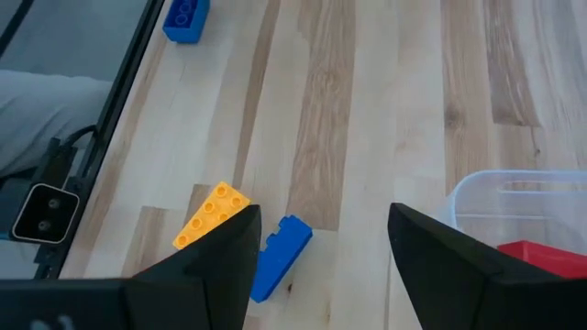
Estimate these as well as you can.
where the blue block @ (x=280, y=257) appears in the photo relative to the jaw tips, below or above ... below
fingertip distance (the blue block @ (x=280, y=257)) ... 11.7 cm
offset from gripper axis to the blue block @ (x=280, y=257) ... 2.3 cm left and 8.0 cm down
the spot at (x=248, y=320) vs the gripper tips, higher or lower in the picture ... lower
